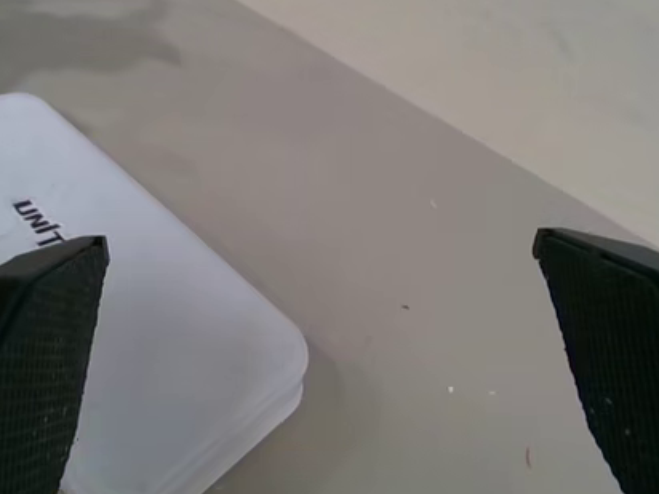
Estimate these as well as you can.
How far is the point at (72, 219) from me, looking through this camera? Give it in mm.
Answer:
216 mm
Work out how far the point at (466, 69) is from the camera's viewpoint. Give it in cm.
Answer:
37.3 cm
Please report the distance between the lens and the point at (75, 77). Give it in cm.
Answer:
31.6 cm
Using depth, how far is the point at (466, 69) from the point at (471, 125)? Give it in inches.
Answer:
2.4 in
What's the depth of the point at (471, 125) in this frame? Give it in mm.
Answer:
330 mm
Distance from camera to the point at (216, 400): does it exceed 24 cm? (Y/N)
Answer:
N
